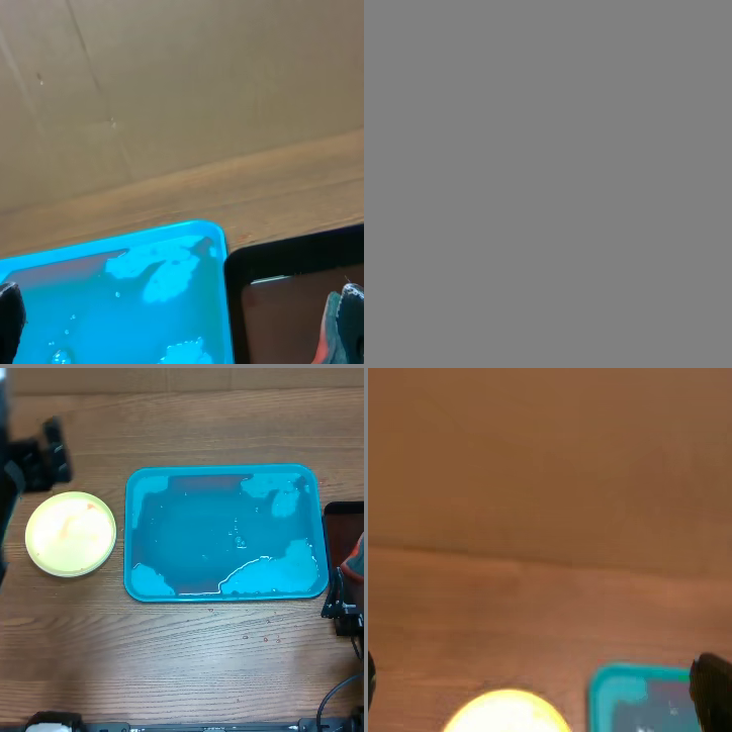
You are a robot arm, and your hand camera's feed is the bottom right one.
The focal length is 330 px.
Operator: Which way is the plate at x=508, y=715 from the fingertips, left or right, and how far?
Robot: Laterally, the plate at x=508, y=715 lies away from the gripper tips by 3.8 cm to the left.
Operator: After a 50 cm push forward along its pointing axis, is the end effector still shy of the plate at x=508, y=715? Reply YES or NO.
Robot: NO.
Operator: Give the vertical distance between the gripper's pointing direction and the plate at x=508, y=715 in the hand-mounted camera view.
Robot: In the tool frame, the up-or-down offset from the tool line to the plate at x=508, y=715 is 34.2 cm down.
